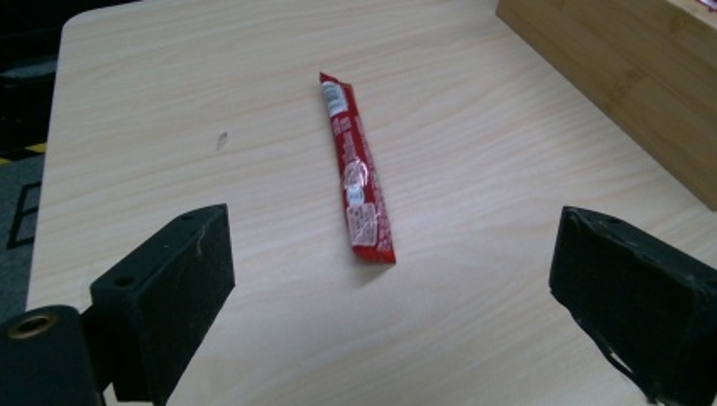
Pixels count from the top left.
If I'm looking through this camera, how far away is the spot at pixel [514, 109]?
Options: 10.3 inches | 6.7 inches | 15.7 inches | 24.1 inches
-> 10.3 inches
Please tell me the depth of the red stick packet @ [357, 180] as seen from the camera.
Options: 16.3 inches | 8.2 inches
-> 8.2 inches
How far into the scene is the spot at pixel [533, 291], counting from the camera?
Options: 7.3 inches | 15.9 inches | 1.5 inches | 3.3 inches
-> 7.3 inches
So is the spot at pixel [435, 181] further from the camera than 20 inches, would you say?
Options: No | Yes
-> No
